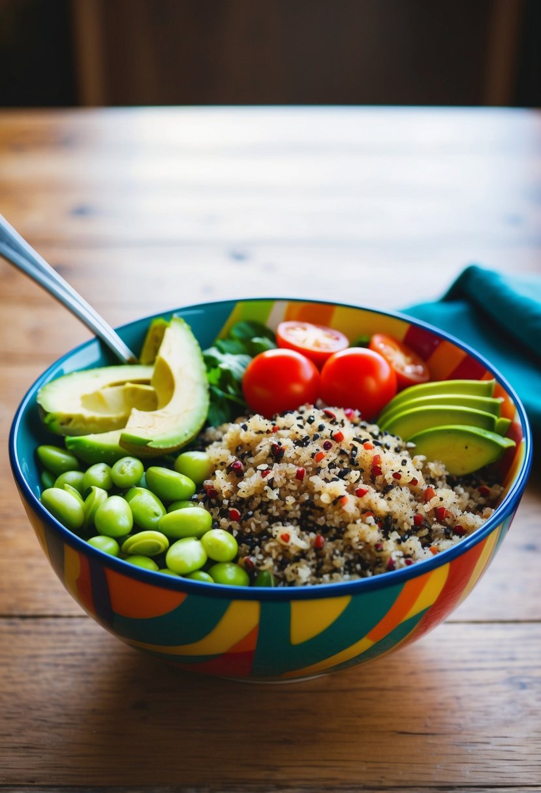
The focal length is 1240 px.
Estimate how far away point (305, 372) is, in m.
0.505
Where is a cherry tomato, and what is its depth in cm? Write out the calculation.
Pixel: (280, 381)
Edges: (243, 389), (319, 374)
Span in the image = √((319 - 243)² + (389 - 374)²) = 77 px
Real span ≈ 3.1 cm
Depth = focal length × real span / span in the image = 1240 × 3.1 / 77 = 49.9 cm
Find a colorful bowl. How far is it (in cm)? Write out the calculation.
Pixel: (271, 612)
Edges: (57, 572), (521, 493)
Span in the image = √((521 - 57)² + (572 - 493)²) = 471 px
Real span ≈ 15.0 cm
Depth = focal length × real span / span in the image = 1240 × 15.0 / 471 = 39.5 cm
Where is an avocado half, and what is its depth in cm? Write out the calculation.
Pixel: (96, 399)
Edges: (40, 411), (150, 386)
Span in the image = √((150 - 40)² + (411 - 386)²) = 113 px
Real span ≈ 4.4 cm
Depth = focal length × real span / span in the image = 1240 × 4.4 / 113 = 48.3 cm
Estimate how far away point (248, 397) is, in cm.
50.8
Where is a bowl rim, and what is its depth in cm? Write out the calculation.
Pixel: (275, 593)
Edges: (13, 474), (525, 486)
Span in the image = √((525 - 13)² + (486 - 474)²) = 512 px
Real span ≈ 16.0 cm
Depth = focal length × real span / span in the image = 1240 × 16.0 / 512 = 38.8 cm
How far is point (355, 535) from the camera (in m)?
0.414
